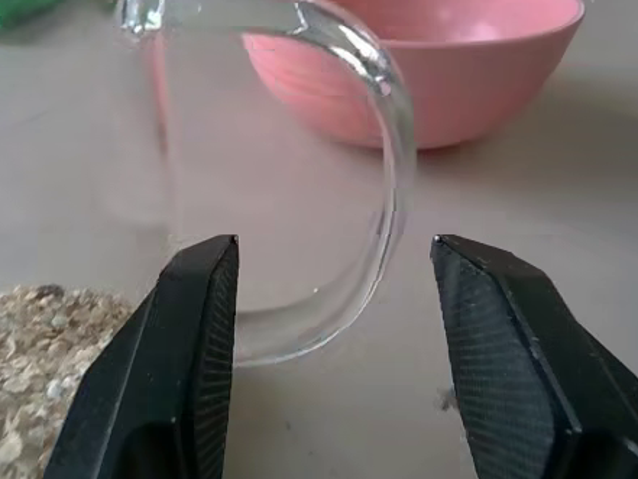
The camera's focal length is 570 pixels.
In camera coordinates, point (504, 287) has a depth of 8 cm.
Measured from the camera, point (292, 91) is 20 cm away.
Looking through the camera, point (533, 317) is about 7 cm away.
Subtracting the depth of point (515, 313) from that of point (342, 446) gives 5 cm.
